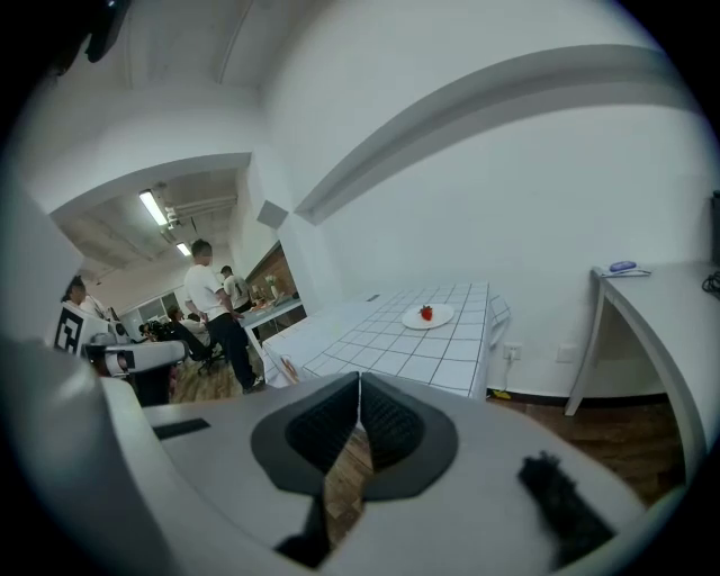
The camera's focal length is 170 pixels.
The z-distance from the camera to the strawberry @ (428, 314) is 0.45 meters.
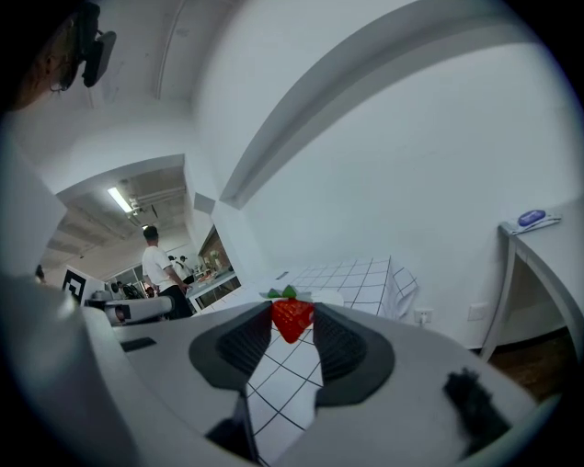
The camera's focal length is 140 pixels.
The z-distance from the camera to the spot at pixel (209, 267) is 3.62 meters.
